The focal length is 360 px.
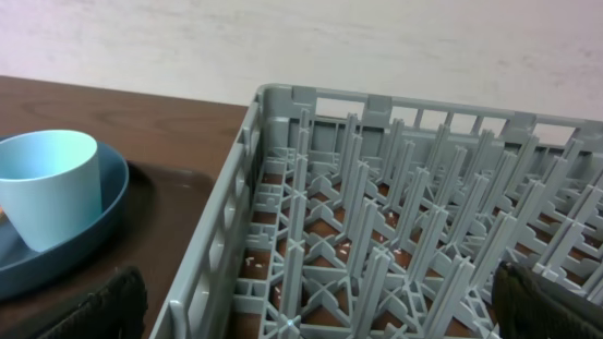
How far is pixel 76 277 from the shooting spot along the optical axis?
28.7 cm

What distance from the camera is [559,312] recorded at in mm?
69

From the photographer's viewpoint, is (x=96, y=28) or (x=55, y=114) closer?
(x=55, y=114)

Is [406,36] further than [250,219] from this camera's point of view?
Yes

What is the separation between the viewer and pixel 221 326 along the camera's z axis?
239 millimetres

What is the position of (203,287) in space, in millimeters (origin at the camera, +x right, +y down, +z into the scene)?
(-56, 67, 205)

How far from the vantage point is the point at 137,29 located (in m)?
0.559

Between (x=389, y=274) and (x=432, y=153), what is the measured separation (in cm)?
19.8

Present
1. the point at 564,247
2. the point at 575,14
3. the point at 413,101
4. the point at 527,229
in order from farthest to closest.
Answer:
the point at 575,14
the point at 413,101
the point at 527,229
the point at 564,247

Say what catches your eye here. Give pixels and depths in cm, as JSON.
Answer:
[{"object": "blue cup", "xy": [45, 188], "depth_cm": 25.1}]

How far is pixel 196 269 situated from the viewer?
0.181m

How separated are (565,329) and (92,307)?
9.6 cm

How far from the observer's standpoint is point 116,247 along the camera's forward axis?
318 millimetres

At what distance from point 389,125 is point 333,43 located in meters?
0.185

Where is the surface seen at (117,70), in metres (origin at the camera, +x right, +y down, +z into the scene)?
(-0.309, -0.167, 0.597)

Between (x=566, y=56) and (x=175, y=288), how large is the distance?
0.623 m

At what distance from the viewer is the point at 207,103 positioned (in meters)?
0.609

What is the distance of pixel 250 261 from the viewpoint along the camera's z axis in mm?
311
